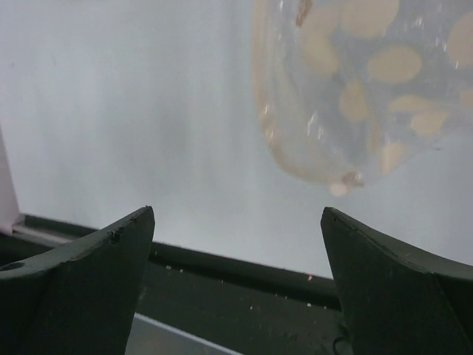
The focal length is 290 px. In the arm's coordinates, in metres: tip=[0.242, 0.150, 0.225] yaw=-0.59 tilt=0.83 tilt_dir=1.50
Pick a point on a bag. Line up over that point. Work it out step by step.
Bag: at (362, 81)
Where the gripper would land: (325, 156)
Offset right in the image: about 0.036 m
Offset up in the image: about 0.081 m
Image right, in the arm's axes = (cos(yaw), sin(yaw)) = (cos(-0.59), sin(-0.59)) = (0.831, -0.556)
Image up, in the arm's axes = (-sin(yaw), cos(yaw)) = (0.556, 0.831)
Move = offset right * image right + offset up * image up = 0.036 * (0.831, -0.556) + 0.081 * (0.556, 0.831) = (0.075, 0.047) m
Goal = tip + move = (0.242, 0.150) + (0.075, 0.047) = (0.317, 0.197) m
Length of the move = sqrt(0.075^2 + 0.047^2) = 0.089 m
Lined up to begin with (within 0.02 m)? 0.089 >= 0.02, so no
